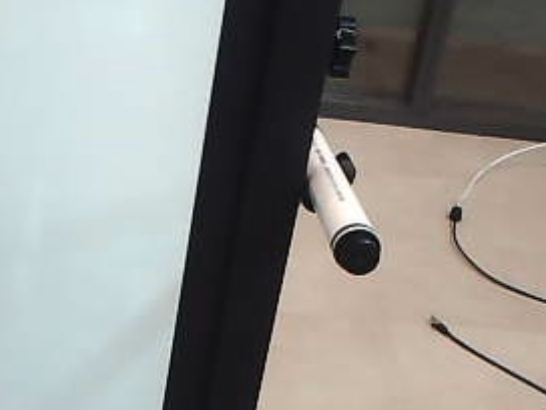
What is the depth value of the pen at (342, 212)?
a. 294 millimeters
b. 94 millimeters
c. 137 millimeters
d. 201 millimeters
a.
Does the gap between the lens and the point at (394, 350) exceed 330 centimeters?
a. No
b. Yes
a.
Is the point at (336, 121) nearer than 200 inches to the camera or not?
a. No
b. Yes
b.
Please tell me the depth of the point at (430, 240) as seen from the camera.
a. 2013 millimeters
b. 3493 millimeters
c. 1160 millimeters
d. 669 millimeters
a.
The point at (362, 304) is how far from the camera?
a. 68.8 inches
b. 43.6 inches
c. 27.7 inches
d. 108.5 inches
a.
